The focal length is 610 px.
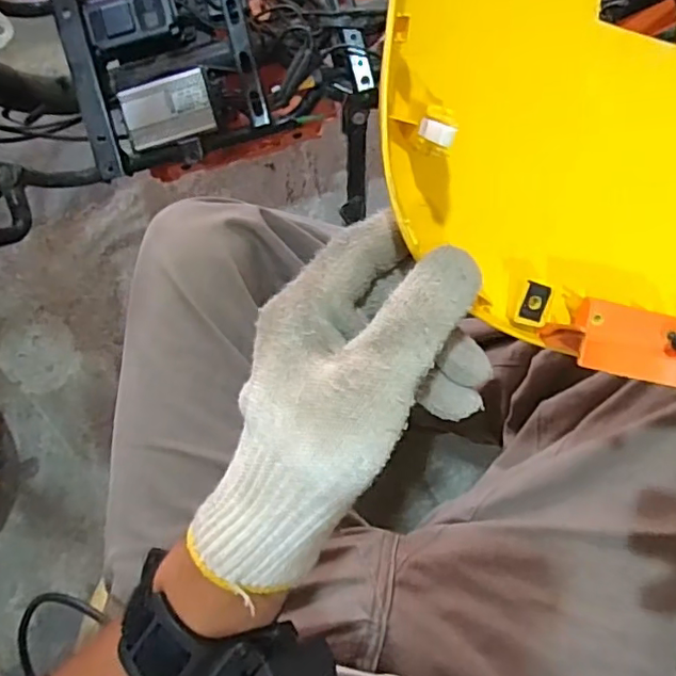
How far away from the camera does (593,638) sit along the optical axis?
39.3cm

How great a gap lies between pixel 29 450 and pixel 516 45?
815 mm

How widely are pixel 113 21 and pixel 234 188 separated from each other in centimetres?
28.8

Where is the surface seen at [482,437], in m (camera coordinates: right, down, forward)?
(0.134, 0.091, 0.567)

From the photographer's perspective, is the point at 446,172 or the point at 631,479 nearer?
the point at 446,172

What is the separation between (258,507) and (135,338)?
0.846ft

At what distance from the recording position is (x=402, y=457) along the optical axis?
834mm

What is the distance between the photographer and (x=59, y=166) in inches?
34.58

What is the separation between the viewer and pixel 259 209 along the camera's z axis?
0.48 meters

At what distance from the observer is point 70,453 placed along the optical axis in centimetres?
86.2

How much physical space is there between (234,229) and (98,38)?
1.183 feet

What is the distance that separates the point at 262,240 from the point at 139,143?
301mm

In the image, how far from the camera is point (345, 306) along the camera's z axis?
0.24 m

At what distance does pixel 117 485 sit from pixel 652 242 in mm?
375

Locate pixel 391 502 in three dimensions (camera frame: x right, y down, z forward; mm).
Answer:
(73, 220, 834)

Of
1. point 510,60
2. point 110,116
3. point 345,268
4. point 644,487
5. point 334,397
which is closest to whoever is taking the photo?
point 334,397

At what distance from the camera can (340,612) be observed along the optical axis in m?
0.40

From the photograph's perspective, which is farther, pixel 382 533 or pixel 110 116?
pixel 110 116

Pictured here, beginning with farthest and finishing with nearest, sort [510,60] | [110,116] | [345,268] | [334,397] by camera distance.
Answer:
[110,116]
[510,60]
[345,268]
[334,397]

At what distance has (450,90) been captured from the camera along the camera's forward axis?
267 mm

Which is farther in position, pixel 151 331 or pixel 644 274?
pixel 151 331

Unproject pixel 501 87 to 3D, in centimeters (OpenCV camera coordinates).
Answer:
(7.9, -12.1, 28.3)

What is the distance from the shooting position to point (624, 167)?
0.31 metres
